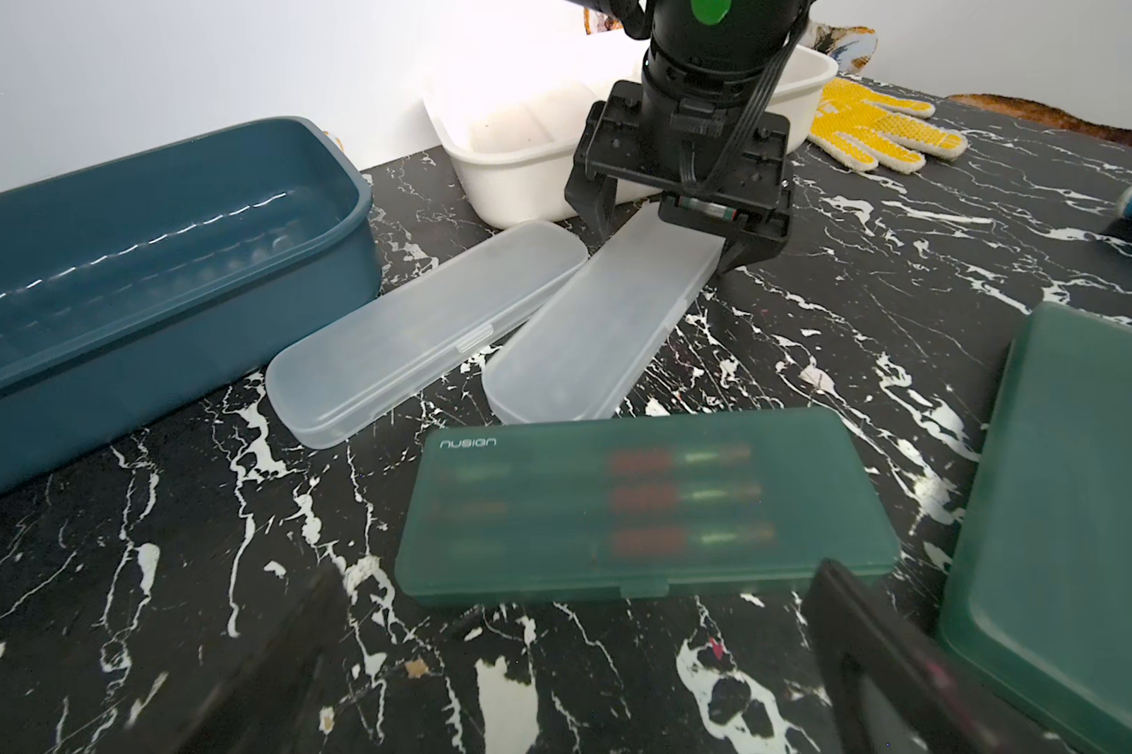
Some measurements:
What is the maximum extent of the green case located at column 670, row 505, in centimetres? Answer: 19.7 cm
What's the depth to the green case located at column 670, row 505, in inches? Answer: 7.9 in
